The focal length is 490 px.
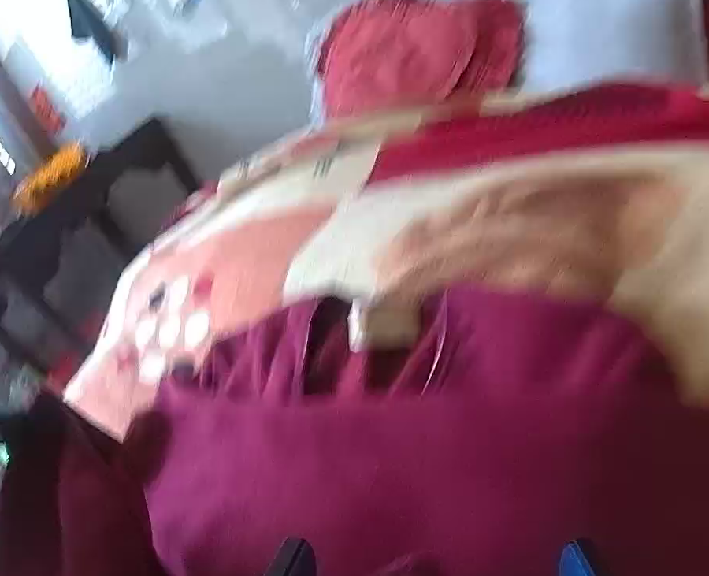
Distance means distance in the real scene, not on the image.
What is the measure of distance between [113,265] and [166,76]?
112.3 centimetres

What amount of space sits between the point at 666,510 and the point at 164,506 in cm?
26.3

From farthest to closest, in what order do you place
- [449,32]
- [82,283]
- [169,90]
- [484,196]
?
1. [82,283]
2. [169,90]
3. [449,32]
4. [484,196]

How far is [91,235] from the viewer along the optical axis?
2.250 m

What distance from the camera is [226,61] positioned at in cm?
150.0

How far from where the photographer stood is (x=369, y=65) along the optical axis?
2.618 ft

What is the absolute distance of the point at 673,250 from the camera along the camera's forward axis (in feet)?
0.656

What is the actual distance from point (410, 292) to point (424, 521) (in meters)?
0.131

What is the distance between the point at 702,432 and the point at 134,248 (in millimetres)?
2627

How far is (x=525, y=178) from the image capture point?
29.4 centimetres

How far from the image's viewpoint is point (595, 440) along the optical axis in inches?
5.02

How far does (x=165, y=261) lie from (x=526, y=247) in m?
0.457

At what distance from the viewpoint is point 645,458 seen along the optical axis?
11.9cm

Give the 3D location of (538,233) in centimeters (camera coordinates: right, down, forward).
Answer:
(9.2, -3.1, 23.6)

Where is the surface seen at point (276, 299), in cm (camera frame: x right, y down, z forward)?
(-5.6, 0.7, 34.9)

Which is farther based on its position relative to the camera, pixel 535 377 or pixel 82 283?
pixel 82 283

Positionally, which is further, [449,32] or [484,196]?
[449,32]

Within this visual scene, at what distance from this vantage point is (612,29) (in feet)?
1.825

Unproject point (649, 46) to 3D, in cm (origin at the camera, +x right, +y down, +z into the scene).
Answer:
(37.9, -37.5, 53.6)

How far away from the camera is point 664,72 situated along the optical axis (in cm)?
53.5

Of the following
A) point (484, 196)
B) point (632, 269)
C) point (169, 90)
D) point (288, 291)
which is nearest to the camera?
point (632, 269)

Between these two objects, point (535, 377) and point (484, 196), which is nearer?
point (535, 377)

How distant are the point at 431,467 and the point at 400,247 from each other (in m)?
0.159
